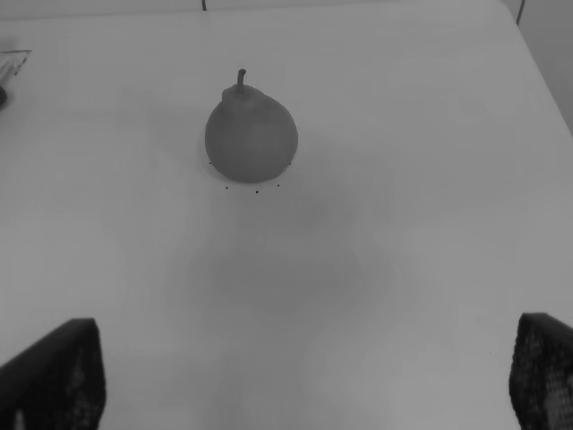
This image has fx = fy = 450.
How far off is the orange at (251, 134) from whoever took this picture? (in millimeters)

453 mm

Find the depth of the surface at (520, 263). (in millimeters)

420 mm

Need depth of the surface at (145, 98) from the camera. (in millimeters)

598 mm

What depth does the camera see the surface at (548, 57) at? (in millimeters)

759 mm

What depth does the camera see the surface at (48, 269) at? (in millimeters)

428 mm

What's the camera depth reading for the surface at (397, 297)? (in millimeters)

400 mm

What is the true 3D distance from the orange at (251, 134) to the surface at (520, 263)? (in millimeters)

285 mm

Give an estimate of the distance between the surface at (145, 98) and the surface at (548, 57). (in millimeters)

655 mm

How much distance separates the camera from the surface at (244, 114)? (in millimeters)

451 mm

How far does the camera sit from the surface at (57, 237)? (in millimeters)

452 mm

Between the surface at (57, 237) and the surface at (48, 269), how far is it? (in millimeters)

37 mm

